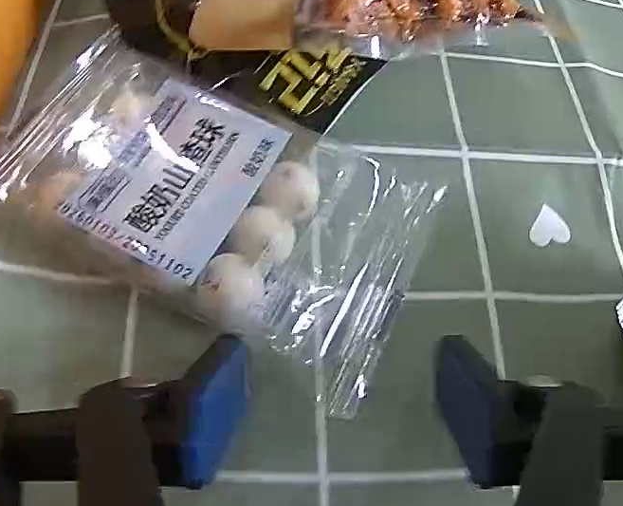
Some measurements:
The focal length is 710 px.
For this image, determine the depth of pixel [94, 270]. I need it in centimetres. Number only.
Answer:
17.6
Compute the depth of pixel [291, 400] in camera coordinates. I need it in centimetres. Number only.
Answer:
17.0
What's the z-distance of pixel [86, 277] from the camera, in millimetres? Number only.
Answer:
177
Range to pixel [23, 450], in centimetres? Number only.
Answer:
9.0
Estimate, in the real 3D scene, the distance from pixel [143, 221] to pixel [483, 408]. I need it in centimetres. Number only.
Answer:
9.6
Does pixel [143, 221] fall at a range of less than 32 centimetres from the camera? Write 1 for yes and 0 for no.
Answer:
1
